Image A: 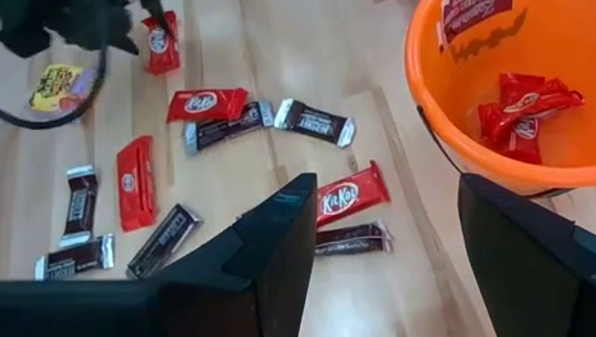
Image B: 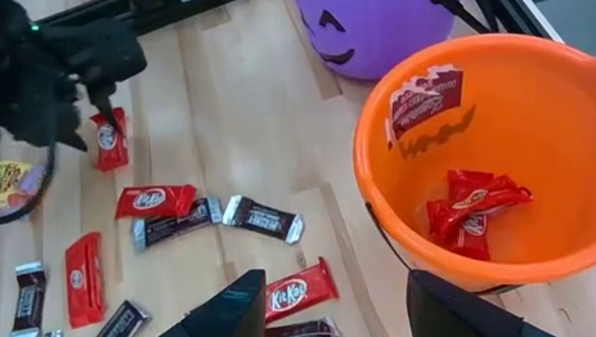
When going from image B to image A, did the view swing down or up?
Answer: down
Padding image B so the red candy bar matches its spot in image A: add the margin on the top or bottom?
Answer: bottom
